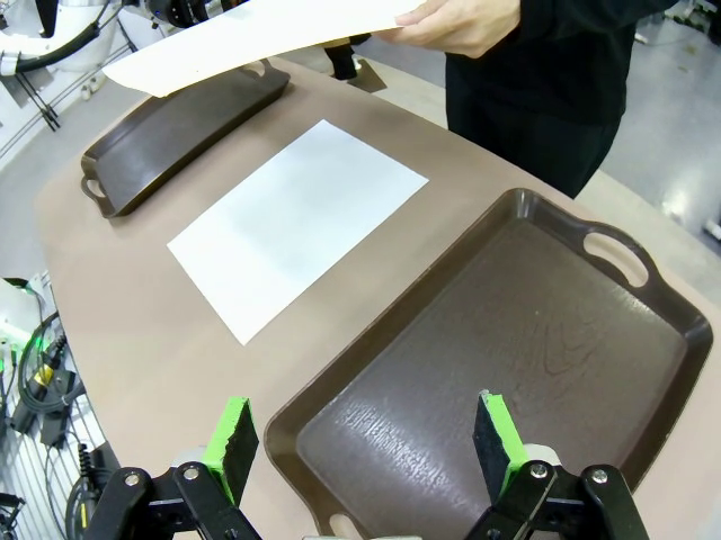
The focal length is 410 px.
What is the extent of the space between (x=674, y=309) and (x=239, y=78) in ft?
2.358

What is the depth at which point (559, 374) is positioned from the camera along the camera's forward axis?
33.1cm

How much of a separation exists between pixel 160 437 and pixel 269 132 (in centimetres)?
42.2

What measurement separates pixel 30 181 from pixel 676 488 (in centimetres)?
388.3

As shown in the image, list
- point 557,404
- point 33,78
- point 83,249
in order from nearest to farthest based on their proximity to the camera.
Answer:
point 557,404 → point 83,249 → point 33,78

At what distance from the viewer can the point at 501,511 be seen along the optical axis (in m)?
0.075

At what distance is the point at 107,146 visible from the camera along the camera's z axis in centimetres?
64.2

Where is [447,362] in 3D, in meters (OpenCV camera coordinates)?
(0.087, 0.075, 0.371)

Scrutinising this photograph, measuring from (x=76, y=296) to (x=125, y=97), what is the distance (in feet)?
9.485

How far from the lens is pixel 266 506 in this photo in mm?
363

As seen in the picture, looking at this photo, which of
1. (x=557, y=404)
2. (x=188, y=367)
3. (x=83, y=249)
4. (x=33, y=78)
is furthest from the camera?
(x=33, y=78)

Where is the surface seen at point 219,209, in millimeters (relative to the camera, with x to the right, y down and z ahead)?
(-174, -94, 504)

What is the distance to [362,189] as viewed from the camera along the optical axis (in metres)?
0.460

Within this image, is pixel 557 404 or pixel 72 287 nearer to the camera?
pixel 557 404

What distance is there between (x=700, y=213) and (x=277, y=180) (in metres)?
1.574

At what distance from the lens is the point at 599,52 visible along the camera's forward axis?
1.268 ft

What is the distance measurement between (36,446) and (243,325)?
0.504 metres

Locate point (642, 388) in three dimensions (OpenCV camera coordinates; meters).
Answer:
(0.257, 0.095, 0.295)

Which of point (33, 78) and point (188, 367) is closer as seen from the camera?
point (188, 367)

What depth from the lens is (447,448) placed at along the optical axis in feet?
1.093

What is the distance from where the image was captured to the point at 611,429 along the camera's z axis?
291mm

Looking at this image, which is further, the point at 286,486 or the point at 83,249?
the point at 83,249

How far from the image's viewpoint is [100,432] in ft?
1.584
